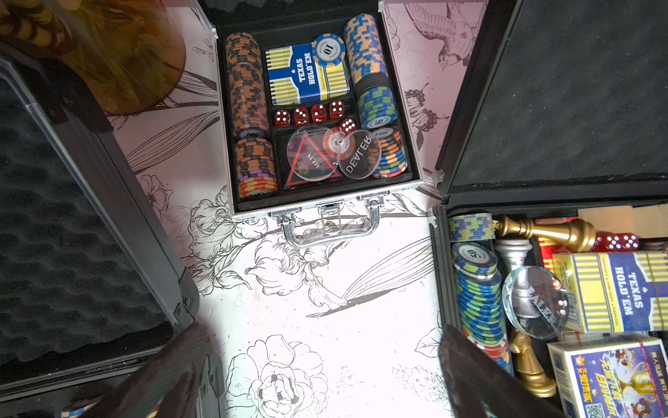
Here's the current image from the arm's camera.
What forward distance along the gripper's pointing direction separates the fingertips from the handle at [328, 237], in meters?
Around 0.15 meters to go.
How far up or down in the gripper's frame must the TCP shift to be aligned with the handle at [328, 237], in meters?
It's 0.06 meters down.
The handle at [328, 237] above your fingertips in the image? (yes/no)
Yes.
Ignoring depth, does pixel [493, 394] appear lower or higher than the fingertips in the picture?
In the picture, pixel [493, 394] appears lower than the fingertips.
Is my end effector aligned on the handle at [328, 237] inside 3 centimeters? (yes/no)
no
